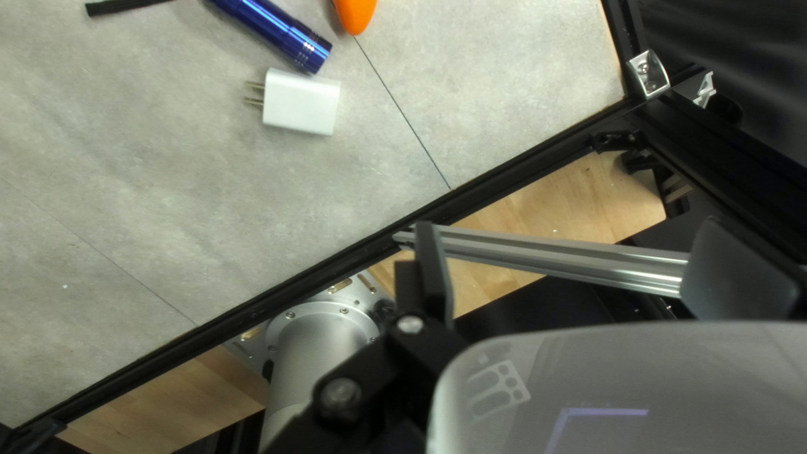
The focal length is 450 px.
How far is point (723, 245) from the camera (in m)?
0.135
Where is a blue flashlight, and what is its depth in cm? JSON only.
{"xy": [292, 46], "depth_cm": 30.8}
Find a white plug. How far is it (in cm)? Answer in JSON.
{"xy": [298, 103], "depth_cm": 32.5}
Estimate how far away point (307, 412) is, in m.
0.095
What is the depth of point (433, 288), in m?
0.112
